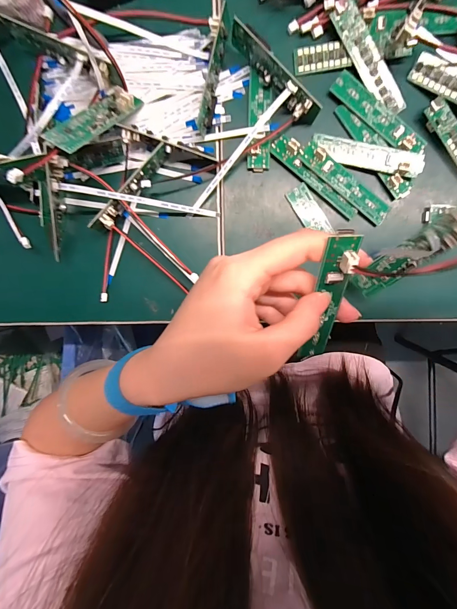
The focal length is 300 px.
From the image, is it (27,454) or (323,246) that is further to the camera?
(27,454)

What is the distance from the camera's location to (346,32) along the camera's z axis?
22.1 cm

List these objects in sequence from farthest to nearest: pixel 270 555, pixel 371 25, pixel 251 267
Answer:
pixel 371 25 → pixel 270 555 → pixel 251 267

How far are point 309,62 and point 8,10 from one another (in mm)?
219

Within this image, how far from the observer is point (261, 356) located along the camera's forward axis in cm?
13.3

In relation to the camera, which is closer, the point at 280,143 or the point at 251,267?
the point at 251,267

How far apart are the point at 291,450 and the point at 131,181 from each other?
25.6cm

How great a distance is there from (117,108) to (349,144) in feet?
0.584

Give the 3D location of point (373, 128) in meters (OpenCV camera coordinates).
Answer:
(0.112, -0.134, 0.231)

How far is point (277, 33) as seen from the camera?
232 millimetres

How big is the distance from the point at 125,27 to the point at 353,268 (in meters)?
0.249

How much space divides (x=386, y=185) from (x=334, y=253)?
0.439 feet

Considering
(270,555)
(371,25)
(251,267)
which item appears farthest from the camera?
(371,25)

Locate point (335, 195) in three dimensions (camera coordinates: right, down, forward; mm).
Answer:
(85, -86, 236)

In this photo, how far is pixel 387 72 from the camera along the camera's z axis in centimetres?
22.5

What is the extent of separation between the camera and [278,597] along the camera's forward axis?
17.0cm

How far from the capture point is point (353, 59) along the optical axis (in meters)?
0.225

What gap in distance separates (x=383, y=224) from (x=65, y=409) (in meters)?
0.286

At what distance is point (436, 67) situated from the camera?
221 mm

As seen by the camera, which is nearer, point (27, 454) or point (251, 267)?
point (251, 267)

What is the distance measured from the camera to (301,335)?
0.142 metres

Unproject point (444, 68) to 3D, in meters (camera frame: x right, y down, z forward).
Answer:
(0.157, -0.170, 0.218)

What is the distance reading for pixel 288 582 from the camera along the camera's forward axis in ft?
0.582
